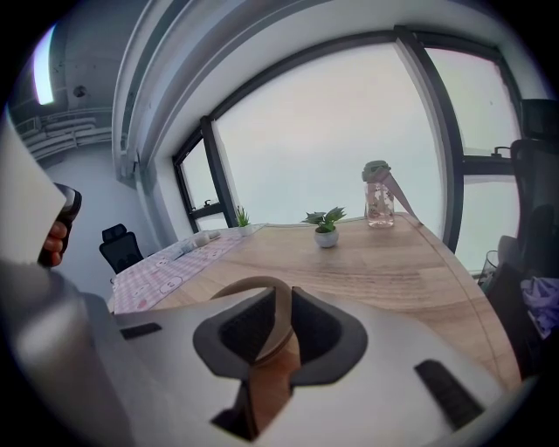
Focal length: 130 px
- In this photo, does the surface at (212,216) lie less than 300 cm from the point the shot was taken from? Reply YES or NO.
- YES
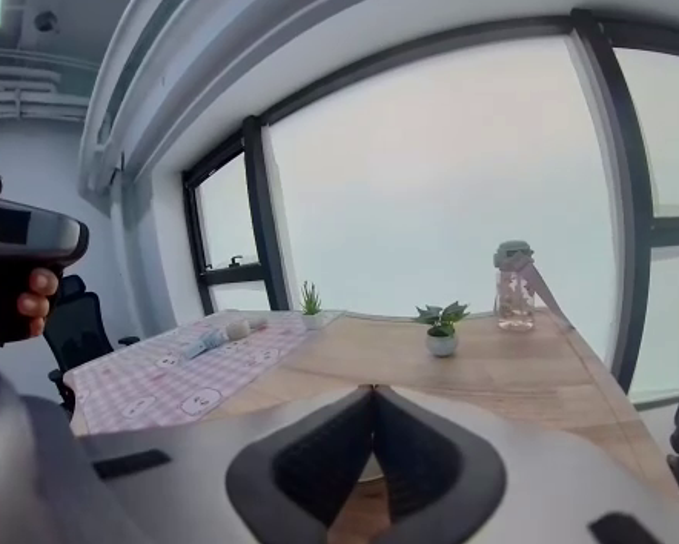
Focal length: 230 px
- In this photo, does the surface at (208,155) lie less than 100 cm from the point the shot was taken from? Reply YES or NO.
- NO
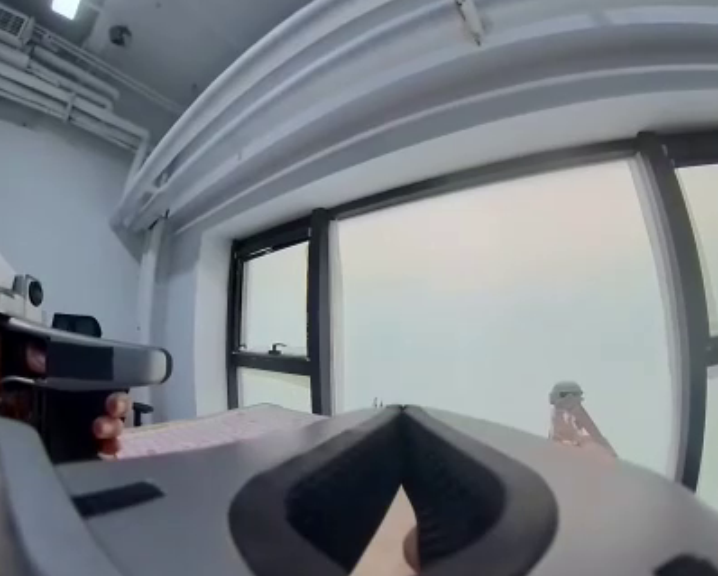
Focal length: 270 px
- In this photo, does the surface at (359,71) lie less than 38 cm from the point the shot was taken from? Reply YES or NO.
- NO
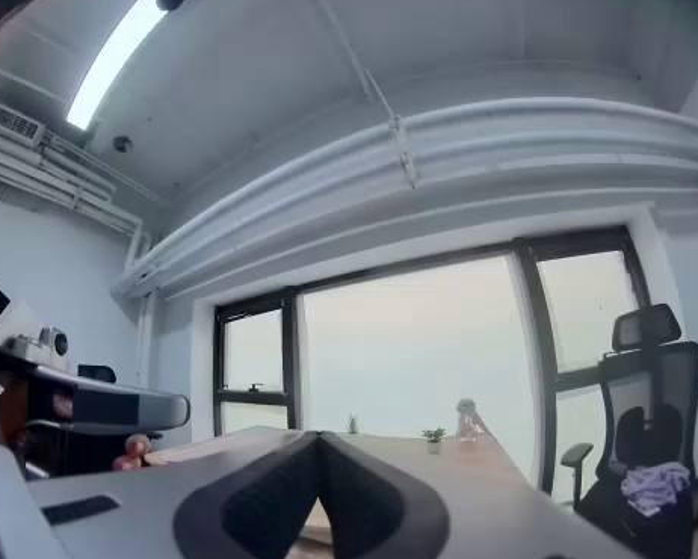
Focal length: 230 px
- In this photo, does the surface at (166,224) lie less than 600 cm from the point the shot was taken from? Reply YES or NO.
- YES
